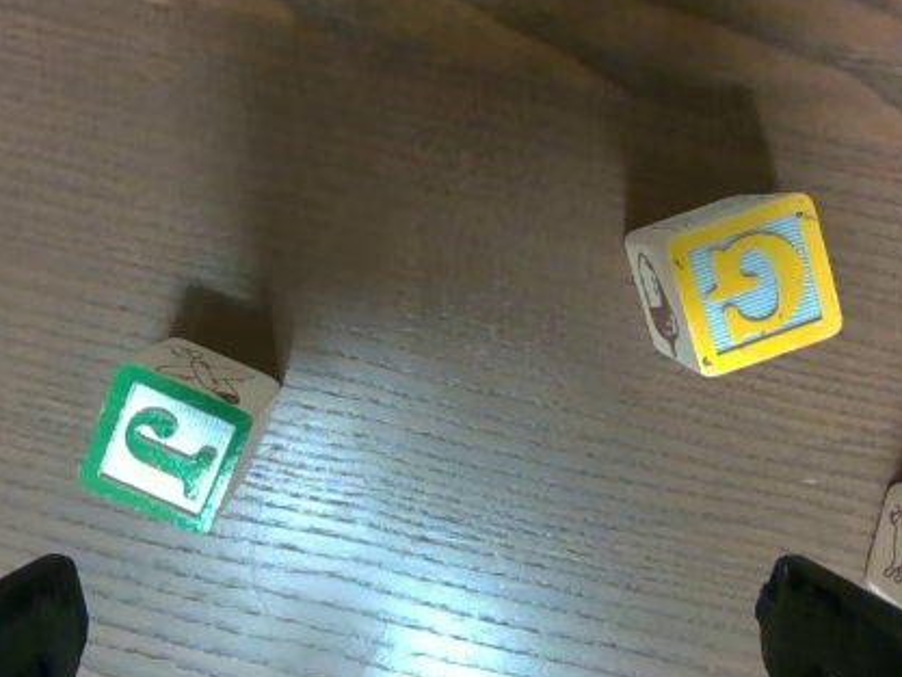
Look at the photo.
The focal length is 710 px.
Needed: the hand-frame displacement taking the fingertips to the yellow-faced cube at x=730, y=260. [cm]

It needs 6.3 cm to the right, 2.7 cm up and 6.1 cm forward.

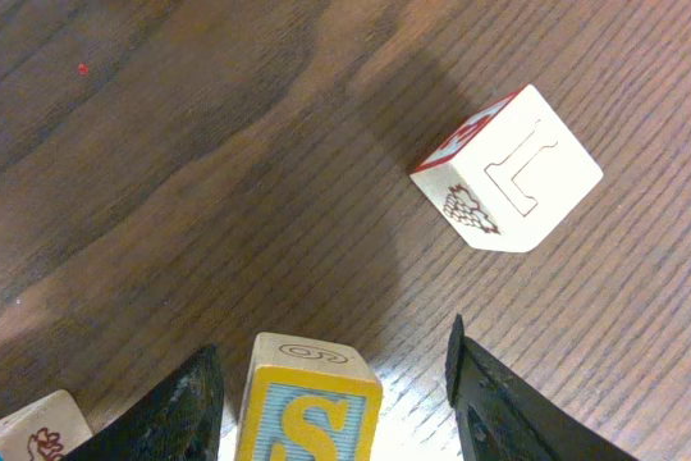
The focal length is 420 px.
Needed: the hand-frame displacement taking the fingertips to the yellow-faced cube at x=310, y=414. [cm]

It needs 0.4 cm to the left, 0.3 cm down and 0.6 cm back.

